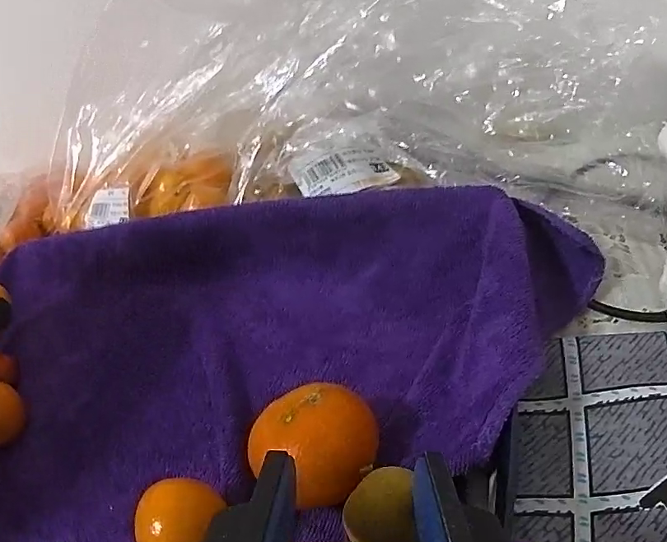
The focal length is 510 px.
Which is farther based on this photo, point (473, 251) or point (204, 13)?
point (204, 13)

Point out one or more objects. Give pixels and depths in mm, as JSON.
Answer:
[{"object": "yellow-green fruit", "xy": [381, 510], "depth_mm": 120}]

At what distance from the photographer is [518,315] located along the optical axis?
0.154m

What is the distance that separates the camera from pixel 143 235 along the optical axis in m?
0.273

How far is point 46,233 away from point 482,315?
1.265 ft

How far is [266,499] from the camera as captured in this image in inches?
3.59

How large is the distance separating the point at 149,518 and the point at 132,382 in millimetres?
100

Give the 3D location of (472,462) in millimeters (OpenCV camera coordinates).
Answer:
(38, 52, 129)

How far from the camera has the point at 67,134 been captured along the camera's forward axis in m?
0.370

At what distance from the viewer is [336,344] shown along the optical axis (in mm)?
206

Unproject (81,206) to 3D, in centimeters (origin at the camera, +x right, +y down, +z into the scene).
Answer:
(-19.6, -5.6, 36.2)

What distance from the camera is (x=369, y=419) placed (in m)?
0.144

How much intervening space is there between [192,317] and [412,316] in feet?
0.362

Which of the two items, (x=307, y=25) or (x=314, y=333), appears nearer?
(x=314, y=333)

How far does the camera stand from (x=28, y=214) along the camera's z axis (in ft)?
1.250

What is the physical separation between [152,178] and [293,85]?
11.5 cm

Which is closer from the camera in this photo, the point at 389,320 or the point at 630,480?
the point at 630,480

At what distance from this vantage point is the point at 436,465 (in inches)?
4.00
